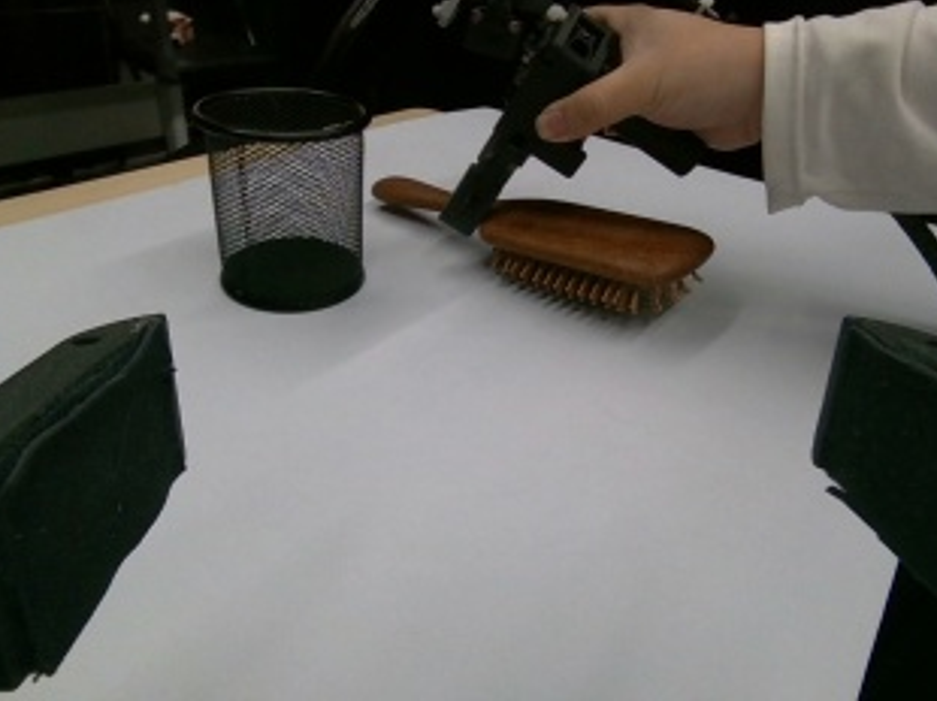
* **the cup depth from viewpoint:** 30.7 cm
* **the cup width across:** 7.6 cm
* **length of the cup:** 12.4 cm
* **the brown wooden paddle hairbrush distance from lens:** 36.7 cm
